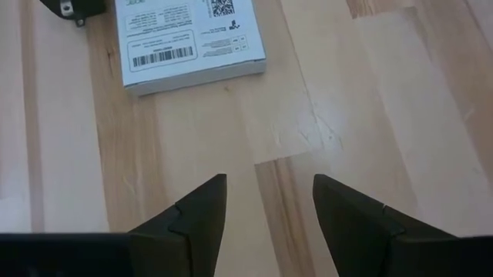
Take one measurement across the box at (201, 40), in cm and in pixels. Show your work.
Actual size ≈ 8.5 cm
Edge pixels: (119, 48), (259, 35)
Apparent size = √((259 − 119)² + (48 − 35)²) = 141 px
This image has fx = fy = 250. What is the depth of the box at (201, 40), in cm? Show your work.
Depth = focal length × actual size / apparent size = 250 × 8.5 / 141 = 15.1 cm
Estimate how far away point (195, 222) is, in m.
0.06
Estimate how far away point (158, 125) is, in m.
0.16
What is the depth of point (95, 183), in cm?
15.0
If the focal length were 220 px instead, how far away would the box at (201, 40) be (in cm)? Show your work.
Depth = focal length × actual size / apparent size = 220 × 8.5 / 141 = 13.3 cm
